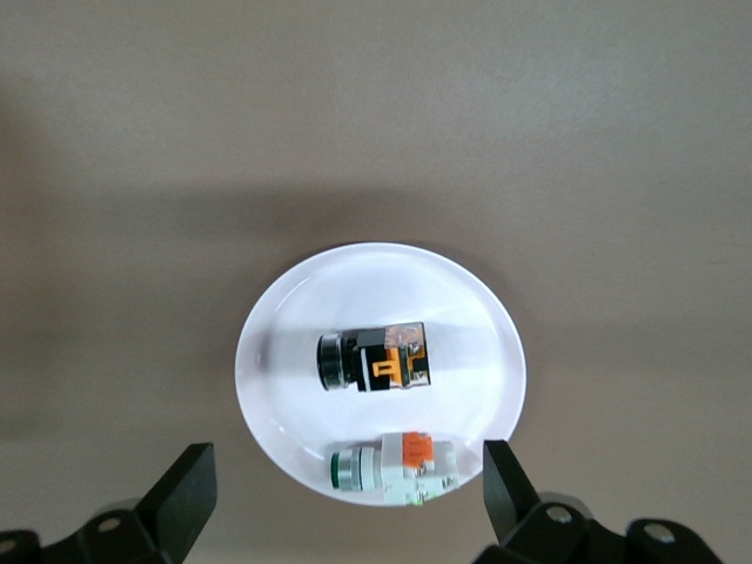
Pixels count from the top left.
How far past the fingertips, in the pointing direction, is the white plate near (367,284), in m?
0.127

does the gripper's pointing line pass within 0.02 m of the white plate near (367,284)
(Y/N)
N.

